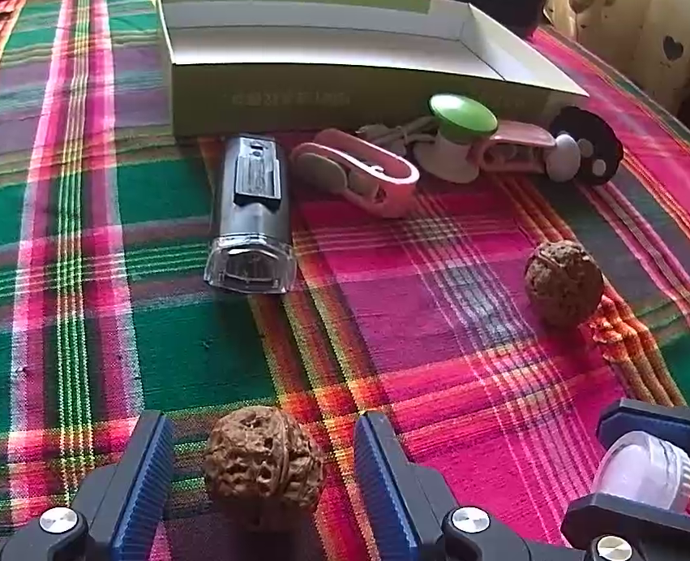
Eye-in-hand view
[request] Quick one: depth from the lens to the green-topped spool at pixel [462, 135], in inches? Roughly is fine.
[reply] Roughly 8 inches
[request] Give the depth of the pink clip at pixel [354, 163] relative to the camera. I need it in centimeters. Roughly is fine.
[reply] Roughly 19 centimeters
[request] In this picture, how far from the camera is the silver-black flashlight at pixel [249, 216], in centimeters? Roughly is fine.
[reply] Roughly 15 centimeters
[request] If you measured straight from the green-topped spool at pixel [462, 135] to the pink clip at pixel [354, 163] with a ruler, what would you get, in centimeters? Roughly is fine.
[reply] Roughly 6 centimeters
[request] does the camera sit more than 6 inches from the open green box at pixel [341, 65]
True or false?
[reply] True
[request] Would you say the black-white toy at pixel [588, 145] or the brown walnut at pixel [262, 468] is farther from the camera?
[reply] The black-white toy
